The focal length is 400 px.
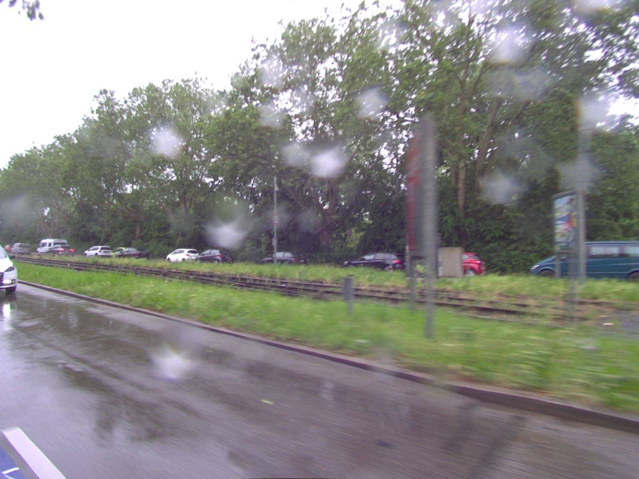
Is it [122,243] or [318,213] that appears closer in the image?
[318,213]

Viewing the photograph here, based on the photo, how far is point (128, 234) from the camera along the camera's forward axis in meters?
50.7

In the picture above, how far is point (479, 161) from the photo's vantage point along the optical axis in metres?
29.8

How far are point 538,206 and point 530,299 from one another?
15453 mm

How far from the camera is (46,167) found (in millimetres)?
59213

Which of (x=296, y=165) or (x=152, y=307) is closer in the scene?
(x=152, y=307)

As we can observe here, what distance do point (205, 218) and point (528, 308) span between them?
3517 cm

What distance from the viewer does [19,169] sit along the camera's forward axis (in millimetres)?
60697

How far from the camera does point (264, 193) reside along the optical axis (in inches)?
1469

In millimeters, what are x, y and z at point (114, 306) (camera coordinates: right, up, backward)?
(-5262, -1669, -9890)

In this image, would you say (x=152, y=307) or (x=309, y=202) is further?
(x=309, y=202)

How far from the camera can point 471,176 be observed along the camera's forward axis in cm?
3001

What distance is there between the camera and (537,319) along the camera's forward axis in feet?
36.0

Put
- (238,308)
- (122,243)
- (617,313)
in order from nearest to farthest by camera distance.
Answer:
(238,308) → (617,313) → (122,243)

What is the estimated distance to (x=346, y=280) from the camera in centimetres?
1728

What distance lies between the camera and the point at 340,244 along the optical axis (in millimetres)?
40441

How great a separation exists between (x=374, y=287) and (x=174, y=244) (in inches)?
1680

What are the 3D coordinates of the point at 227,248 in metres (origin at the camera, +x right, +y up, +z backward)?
(-10.06, -1.01, -43.04)

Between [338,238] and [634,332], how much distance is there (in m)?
27.3

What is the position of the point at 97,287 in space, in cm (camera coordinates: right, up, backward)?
(-710, -148, -1231)

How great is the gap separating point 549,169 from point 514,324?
2011 cm

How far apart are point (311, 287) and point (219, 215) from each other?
108 ft

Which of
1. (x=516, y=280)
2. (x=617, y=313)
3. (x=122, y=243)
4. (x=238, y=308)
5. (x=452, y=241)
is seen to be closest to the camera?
(x=238, y=308)
